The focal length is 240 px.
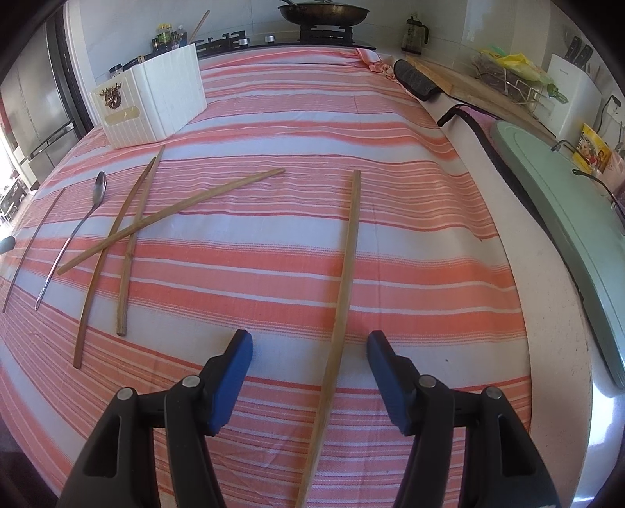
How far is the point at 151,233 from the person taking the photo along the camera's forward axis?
16.2cm

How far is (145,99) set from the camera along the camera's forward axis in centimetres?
18.9

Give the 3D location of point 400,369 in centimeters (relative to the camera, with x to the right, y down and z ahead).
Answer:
(3.5, 3.8, 8.2)

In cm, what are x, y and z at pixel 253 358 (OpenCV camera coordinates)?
(-2.8, 4.6, 11.7)

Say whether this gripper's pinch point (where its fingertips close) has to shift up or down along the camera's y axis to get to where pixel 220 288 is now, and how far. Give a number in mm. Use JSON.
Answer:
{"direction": "up", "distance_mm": 25}

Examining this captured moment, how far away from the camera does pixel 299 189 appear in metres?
0.180

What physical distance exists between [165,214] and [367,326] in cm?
17.5

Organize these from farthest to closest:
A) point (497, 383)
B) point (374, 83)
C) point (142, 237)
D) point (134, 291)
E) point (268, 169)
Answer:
point (374, 83), point (268, 169), point (142, 237), point (134, 291), point (497, 383)

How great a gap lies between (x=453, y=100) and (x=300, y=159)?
20.8 cm

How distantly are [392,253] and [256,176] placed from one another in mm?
127

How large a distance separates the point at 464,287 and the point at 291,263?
0.110 meters

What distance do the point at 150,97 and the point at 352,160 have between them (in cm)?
26.4

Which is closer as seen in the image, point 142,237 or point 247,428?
point 247,428

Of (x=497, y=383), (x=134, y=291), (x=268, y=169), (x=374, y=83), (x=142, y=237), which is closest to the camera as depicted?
(x=497, y=383)

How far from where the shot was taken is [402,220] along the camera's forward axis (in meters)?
0.161

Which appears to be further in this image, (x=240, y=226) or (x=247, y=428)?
(x=240, y=226)

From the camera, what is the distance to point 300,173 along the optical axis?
19.0cm

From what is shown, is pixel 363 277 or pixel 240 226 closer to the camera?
pixel 363 277

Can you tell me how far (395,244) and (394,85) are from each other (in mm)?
431

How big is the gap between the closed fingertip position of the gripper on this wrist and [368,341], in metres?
0.033

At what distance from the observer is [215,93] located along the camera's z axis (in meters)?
0.337

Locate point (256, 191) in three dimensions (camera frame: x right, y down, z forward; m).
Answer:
(-0.041, -0.062, 0.180)

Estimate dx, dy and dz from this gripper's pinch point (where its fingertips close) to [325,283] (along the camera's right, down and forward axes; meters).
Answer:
(0.009, -0.029, 0.010)

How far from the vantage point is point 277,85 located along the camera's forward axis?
334 mm

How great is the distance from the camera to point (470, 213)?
0.159 meters

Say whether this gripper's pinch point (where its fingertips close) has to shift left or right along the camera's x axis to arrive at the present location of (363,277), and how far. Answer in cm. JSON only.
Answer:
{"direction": "right", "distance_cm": 3.2}

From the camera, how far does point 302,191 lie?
179 millimetres
